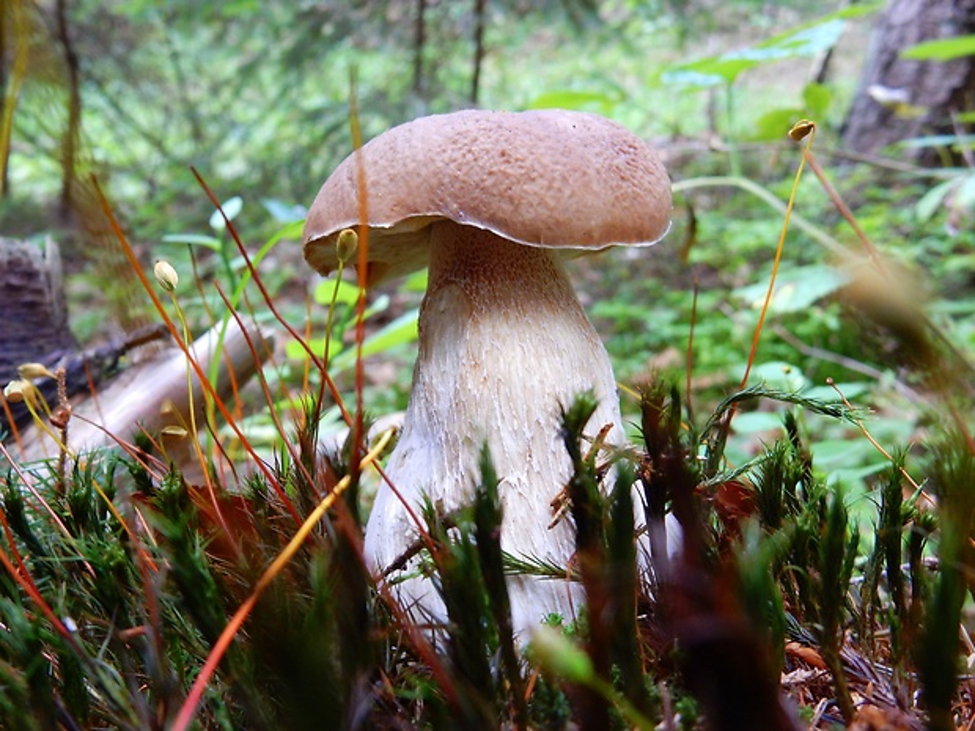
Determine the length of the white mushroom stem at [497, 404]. 81 millimetres.
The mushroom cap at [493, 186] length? 66 millimetres.
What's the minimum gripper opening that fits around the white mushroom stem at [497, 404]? 44 millimetres.
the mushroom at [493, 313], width 58 millimetres.
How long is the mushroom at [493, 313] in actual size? 103 millimetres.
